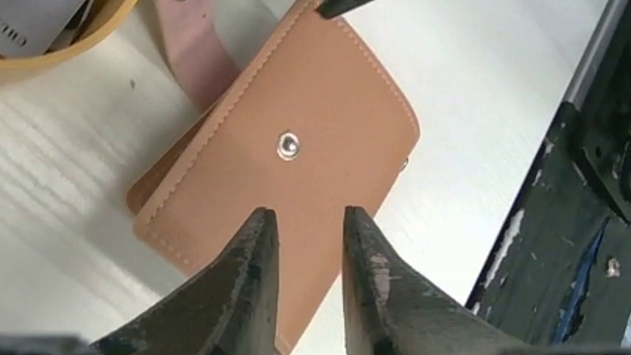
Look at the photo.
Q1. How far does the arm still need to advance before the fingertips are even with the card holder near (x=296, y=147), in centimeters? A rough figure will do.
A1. It's 5cm.

